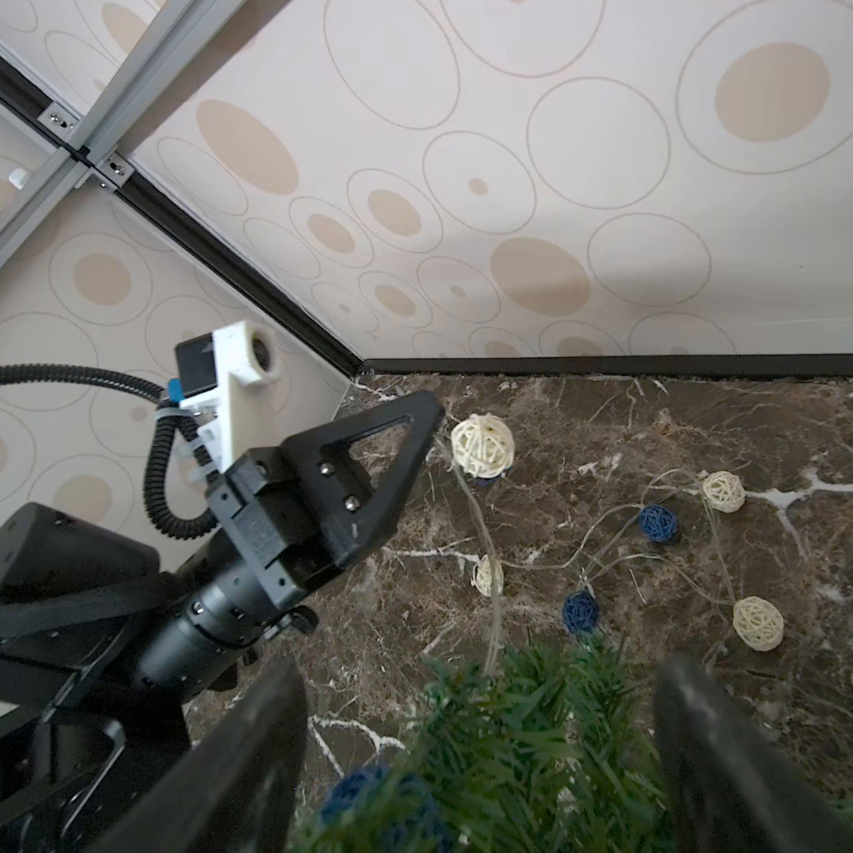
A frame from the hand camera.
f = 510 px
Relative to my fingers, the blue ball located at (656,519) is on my right.
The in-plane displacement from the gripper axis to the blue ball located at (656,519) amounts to 5.6 in to the right and 7.2 in down.
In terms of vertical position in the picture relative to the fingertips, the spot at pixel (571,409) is further up.
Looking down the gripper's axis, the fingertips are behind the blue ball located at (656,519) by 10.6 in.
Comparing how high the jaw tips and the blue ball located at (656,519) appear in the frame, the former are lower.
